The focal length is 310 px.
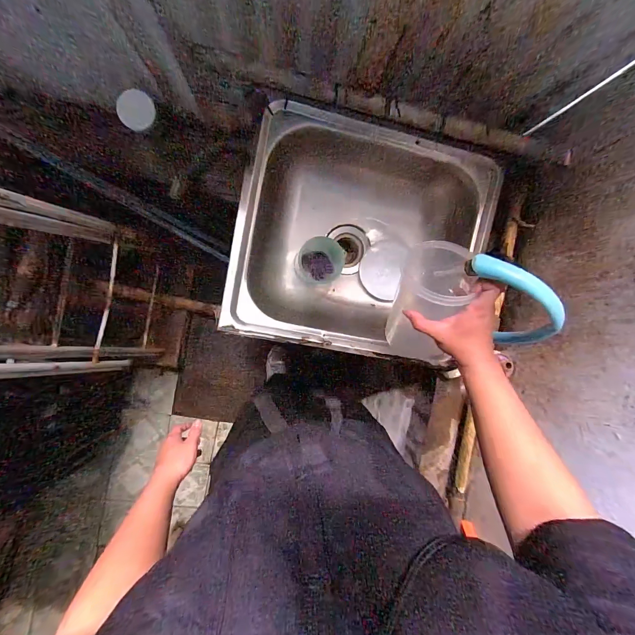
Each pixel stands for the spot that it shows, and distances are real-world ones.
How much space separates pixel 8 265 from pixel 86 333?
23.7 cm

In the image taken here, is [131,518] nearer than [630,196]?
Yes

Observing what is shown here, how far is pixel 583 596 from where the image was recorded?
0.237 m

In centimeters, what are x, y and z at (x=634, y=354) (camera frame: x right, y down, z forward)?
(43.5, 5.1, 42.0)

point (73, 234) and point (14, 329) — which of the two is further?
point (73, 234)

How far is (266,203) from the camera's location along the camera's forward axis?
2.202ft

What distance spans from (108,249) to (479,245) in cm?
87.6

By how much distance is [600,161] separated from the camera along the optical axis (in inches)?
21.00

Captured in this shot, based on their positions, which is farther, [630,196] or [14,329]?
[14,329]

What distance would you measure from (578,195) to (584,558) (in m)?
0.577

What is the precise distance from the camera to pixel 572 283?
540 mm

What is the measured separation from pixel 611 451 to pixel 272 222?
2.292 feet

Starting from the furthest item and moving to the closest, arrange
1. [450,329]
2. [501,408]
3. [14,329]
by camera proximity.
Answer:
1. [14,329]
2. [450,329]
3. [501,408]

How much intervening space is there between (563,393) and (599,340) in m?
0.102

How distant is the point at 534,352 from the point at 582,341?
0.089 m

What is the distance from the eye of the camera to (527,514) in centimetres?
33.1

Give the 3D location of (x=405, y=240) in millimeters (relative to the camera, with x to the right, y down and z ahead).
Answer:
(205, -181, 714)

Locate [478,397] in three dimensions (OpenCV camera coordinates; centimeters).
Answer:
(21.7, 10.7, 41.2)

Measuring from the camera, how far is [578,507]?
308mm

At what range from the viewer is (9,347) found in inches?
23.64

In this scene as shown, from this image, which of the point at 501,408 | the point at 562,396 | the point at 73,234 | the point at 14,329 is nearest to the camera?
the point at 501,408

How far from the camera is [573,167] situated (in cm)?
57.7

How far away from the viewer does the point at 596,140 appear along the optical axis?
547mm
